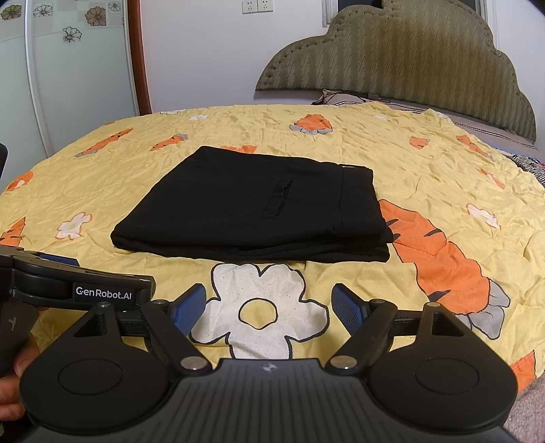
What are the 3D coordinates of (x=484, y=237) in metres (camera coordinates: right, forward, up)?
(0.257, 0.227, -0.008)

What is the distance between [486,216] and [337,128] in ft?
1.255

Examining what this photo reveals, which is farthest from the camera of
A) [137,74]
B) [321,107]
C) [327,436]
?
[137,74]

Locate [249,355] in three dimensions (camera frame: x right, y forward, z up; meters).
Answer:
(-0.015, 0.151, -0.082)

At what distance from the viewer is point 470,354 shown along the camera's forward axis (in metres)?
0.048

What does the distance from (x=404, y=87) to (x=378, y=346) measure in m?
1.533

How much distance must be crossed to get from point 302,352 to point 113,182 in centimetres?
39.0

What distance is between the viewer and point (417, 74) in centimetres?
104.9

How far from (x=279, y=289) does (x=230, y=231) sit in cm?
6.5

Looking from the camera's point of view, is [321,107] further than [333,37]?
No

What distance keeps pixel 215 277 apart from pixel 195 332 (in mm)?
49

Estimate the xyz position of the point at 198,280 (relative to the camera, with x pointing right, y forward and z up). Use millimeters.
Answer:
(-60, 195, -40)

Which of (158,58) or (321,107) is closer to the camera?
(321,107)

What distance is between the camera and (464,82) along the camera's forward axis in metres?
0.986

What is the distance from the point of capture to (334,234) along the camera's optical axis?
0.675 feet

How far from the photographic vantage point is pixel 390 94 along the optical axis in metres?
1.169

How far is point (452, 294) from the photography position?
0.561 feet

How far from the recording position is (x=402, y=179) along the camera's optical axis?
1.113ft

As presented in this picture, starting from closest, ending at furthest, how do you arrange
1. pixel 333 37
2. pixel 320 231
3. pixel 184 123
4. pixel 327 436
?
pixel 327 436 < pixel 320 231 < pixel 184 123 < pixel 333 37

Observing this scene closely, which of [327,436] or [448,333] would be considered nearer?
[327,436]

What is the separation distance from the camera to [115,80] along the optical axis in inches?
41.53

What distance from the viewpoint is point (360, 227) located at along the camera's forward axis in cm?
20.7

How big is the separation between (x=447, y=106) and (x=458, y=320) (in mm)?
1652
